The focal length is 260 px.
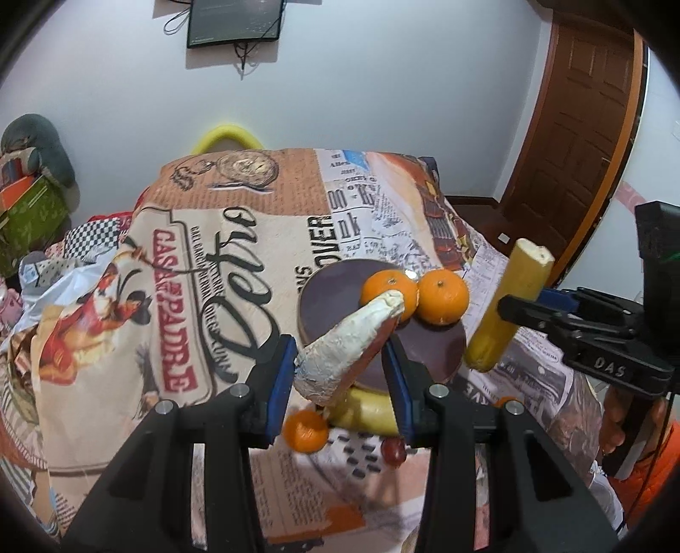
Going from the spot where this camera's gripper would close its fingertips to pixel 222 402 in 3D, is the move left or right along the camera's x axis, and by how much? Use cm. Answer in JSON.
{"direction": "left", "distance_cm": 3.6}

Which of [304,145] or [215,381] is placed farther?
[304,145]

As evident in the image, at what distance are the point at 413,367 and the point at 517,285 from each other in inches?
4.57

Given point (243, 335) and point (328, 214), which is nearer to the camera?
point (243, 335)

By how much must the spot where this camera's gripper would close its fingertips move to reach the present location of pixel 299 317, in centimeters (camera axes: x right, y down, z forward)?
(-4.0, 0.8, 12.1)

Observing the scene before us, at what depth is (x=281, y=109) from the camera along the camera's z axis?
1.028 meters

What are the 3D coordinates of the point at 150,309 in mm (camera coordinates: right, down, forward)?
(-210, 38, 230)

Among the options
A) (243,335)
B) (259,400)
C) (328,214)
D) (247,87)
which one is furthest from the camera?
(247,87)

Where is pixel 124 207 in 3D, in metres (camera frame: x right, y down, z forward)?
(-1.140, -0.351, 0.992)

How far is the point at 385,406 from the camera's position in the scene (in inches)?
7.55

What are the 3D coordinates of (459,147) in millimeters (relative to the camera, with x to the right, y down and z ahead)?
(804, -862, 1500)

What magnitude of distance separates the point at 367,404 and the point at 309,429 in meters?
0.051

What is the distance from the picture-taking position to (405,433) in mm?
67

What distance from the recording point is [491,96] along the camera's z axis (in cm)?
125.8

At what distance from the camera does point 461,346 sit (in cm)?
26.3

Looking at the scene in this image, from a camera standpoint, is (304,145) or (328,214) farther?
(304,145)

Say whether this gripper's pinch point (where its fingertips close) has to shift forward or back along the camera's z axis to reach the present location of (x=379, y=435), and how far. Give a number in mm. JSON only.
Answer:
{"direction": "forward", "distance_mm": 66}

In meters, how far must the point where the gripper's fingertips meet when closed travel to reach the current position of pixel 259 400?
0.063

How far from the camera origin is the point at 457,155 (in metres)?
1.548

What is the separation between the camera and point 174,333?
0.235 meters

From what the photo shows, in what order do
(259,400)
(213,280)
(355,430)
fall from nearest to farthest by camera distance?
1. (259,400)
2. (355,430)
3. (213,280)

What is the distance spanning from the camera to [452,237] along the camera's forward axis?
1.468 ft

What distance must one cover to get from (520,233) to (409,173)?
1.780 m

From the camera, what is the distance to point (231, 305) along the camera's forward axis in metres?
0.272

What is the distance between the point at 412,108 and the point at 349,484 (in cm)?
157.1

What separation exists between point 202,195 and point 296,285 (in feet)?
0.792

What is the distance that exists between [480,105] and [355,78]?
921mm
